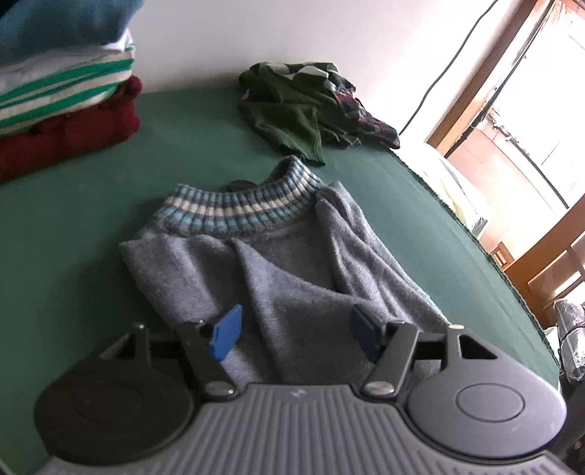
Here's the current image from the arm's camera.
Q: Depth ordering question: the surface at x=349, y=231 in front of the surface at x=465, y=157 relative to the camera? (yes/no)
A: Yes
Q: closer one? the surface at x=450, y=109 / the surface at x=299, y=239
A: The surface at x=299, y=239
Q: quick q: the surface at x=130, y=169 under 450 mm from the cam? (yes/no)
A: Yes
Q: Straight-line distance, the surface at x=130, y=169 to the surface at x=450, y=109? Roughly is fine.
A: 1420 mm
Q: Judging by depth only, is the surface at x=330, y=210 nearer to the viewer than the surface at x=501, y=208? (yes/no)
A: Yes
